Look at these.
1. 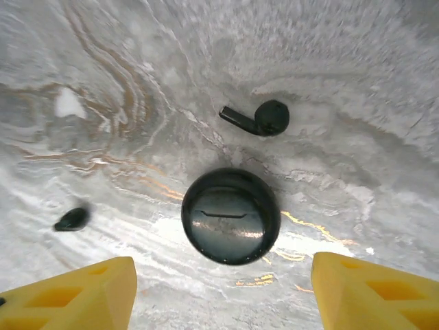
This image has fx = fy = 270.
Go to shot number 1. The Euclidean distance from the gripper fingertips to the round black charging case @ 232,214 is 3.3 cm.
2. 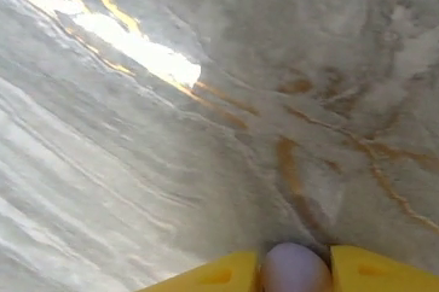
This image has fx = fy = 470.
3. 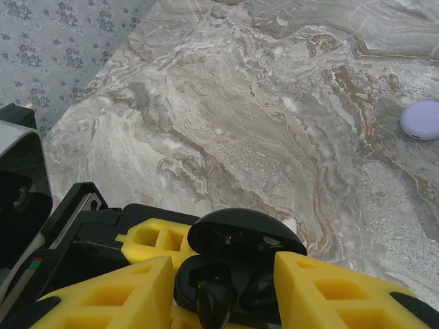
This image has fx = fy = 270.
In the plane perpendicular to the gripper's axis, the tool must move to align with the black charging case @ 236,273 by 0.5 cm to the right and 1.1 cm down.
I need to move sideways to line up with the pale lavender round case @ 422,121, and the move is 23.4 cm to the right.
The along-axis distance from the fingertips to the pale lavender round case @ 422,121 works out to 22.9 cm.
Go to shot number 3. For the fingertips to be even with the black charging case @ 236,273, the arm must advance 0.6 cm.
